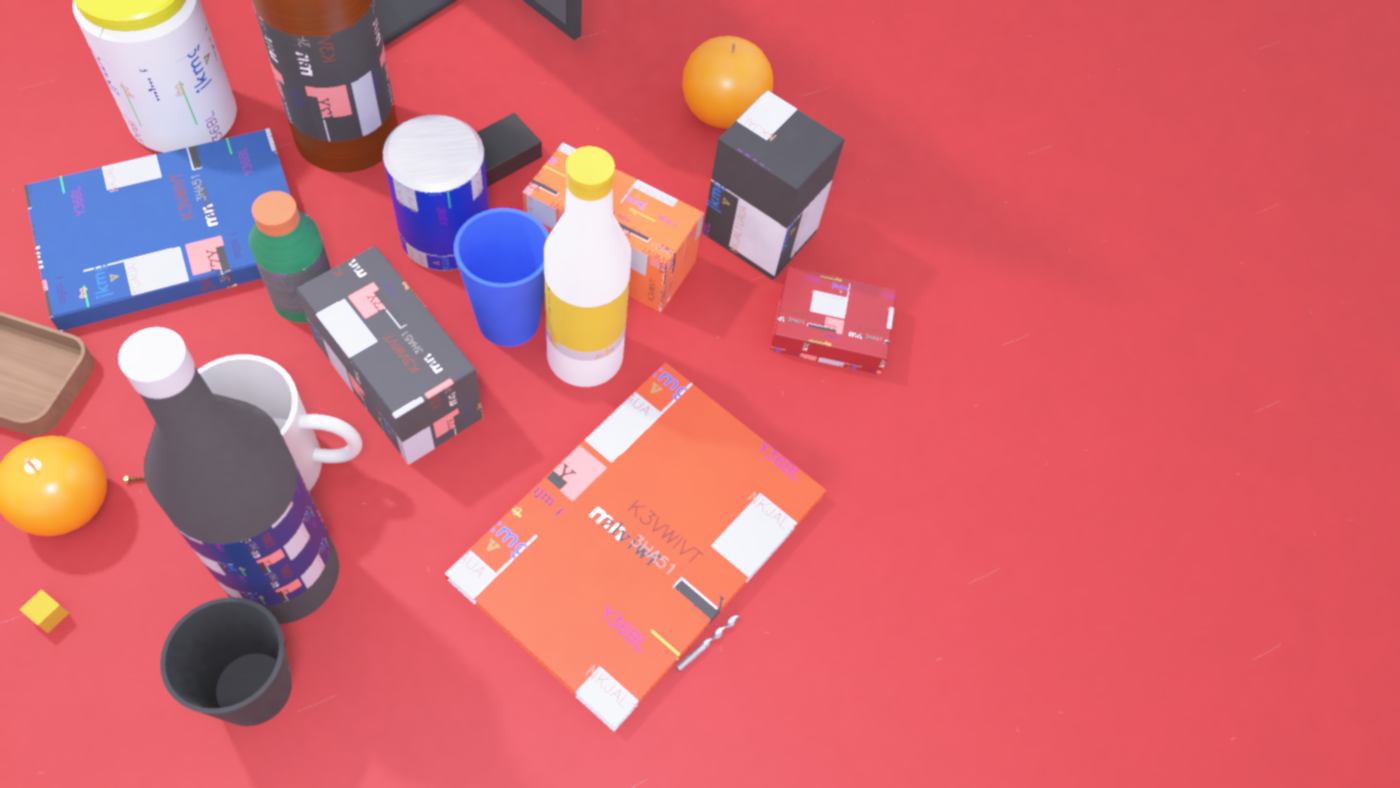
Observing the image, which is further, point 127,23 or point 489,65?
point 489,65

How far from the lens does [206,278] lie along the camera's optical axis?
35.98 inches

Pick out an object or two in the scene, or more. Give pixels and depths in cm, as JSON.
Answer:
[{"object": "bottle", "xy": [286, 251], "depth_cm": 85.1}]

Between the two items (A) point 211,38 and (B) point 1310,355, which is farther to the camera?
(B) point 1310,355

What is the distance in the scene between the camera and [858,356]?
936 millimetres

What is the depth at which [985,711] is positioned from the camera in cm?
82.9

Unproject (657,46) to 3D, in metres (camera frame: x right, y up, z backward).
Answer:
(-0.040, 0.325, -1.103)

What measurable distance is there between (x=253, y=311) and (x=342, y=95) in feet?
0.600

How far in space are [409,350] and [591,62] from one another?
386mm

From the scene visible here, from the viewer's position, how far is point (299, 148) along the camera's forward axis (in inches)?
39.12

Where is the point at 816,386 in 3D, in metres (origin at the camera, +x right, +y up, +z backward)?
(0.093, 0.006, -0.943)

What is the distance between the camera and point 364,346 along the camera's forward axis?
83.3 cm

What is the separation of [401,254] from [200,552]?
0.340 meters

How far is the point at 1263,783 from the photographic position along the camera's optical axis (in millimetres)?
824

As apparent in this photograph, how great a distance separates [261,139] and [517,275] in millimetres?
256

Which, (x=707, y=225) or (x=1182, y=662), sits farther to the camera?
(x=707, y=225)

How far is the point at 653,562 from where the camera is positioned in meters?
0.845

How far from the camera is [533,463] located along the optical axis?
0.886 metres
